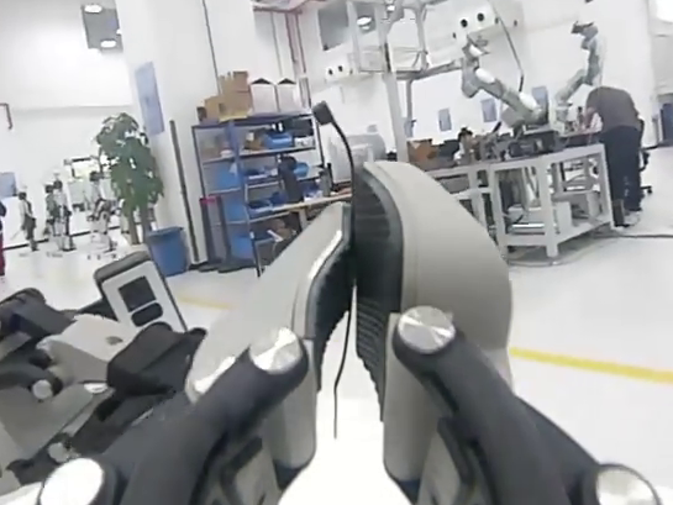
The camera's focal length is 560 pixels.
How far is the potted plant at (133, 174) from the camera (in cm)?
519.1
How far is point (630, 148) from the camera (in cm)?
460.9
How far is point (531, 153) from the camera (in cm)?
416.3
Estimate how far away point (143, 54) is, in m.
4.778
